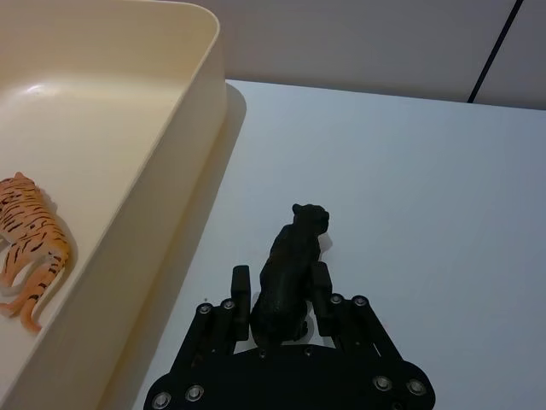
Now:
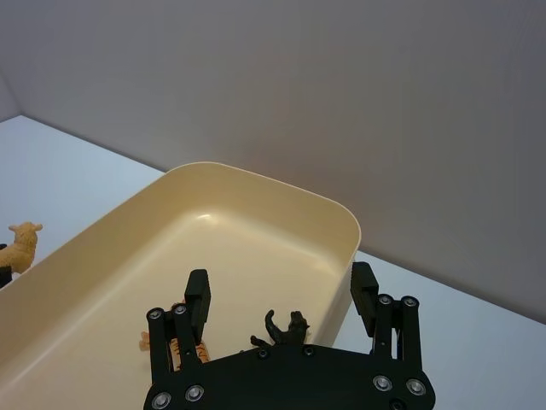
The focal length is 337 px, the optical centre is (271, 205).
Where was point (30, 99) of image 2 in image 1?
out of view
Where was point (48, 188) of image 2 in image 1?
out of view
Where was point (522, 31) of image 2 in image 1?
out of view
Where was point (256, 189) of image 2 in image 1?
[82, 22]
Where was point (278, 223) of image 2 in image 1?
[130, 67]
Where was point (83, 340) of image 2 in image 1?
out of view
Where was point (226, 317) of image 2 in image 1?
[81, 187]
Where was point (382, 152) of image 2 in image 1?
out of view
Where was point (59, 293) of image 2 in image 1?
out of view
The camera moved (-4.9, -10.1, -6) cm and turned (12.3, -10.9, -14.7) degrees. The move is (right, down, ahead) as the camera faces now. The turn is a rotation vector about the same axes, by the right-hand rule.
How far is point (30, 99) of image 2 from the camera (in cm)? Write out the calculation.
Match in image 1: out of view, so can't triangulate
Depth ~ 63.3 cm
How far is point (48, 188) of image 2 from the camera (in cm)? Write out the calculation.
Match in image 1: out of view, so can't triangulate
Depth ~ 51.3 cm
